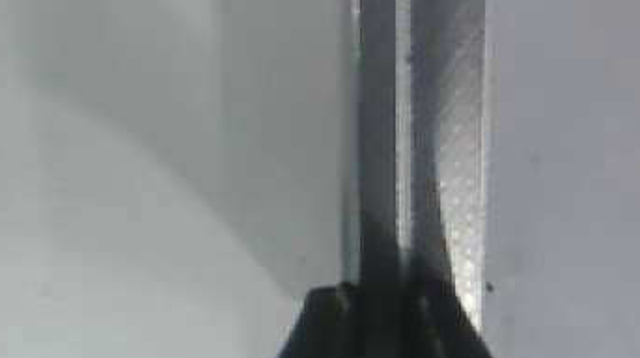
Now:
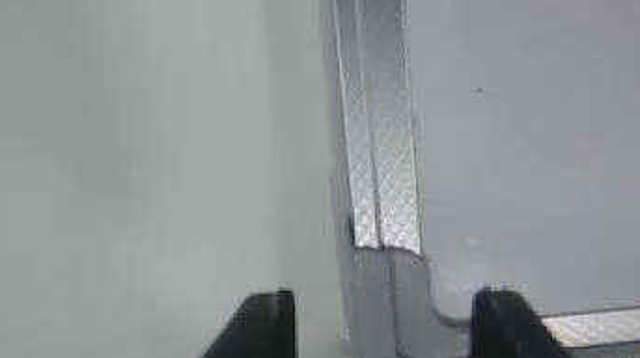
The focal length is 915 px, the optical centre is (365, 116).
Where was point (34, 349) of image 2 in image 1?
out of view
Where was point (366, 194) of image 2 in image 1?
out of view
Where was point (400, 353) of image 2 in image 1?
out of view
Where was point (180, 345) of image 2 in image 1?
out of view
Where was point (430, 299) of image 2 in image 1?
out of view
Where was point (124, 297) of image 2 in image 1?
out of view
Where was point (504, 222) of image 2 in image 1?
out of view
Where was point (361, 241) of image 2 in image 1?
out of view
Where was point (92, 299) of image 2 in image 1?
out of view
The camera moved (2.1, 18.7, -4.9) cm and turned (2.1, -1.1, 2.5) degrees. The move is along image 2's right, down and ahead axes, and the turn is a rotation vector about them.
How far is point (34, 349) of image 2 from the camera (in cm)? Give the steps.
Match in image 1: out of view, so can't triangulate
Estimated depth ~ 29.9 cm
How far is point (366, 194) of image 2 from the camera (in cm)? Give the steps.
Match in image 1: out of view, so can't triangulate
Estimated depth ~ 27.7 cm
